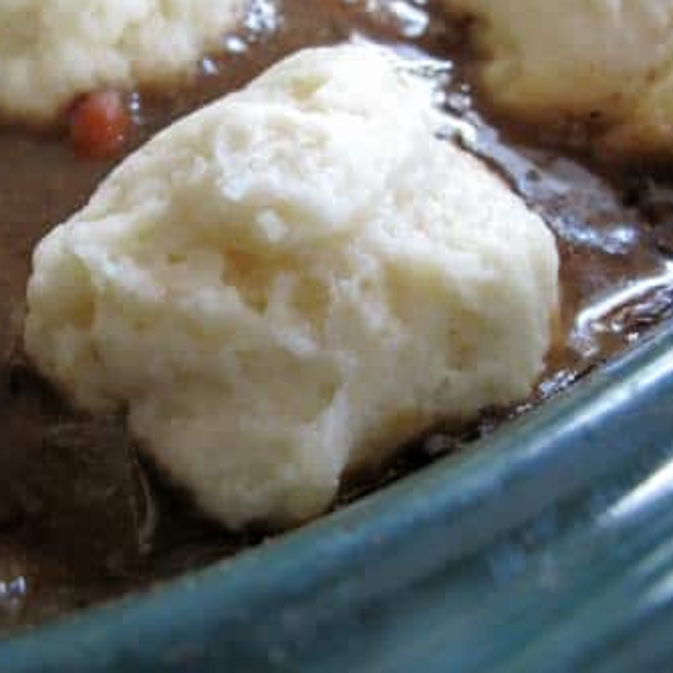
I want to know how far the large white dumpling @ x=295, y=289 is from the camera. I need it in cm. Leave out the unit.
20.7
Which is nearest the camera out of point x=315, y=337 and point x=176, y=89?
point x=315, y=337
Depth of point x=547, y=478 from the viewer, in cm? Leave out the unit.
18.6
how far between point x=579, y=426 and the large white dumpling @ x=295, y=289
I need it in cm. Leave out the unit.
3.7
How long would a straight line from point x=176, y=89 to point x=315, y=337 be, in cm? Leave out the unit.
6.4
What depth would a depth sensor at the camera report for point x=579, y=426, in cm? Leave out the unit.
18.9
